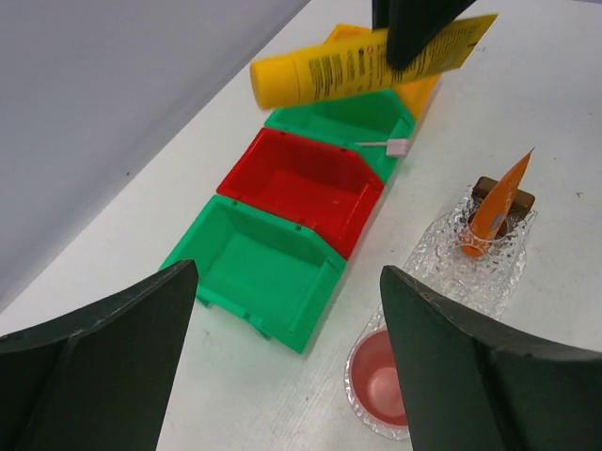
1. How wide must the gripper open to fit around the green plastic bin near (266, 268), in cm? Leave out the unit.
11.5
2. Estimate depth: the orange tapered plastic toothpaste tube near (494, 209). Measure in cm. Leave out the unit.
34.3
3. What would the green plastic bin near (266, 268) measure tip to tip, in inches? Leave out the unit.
7.2
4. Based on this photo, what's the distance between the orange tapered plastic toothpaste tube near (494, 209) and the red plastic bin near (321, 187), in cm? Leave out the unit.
24.5
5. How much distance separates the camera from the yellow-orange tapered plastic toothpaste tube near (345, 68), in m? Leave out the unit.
0.209
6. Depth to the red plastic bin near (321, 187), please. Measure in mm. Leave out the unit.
532
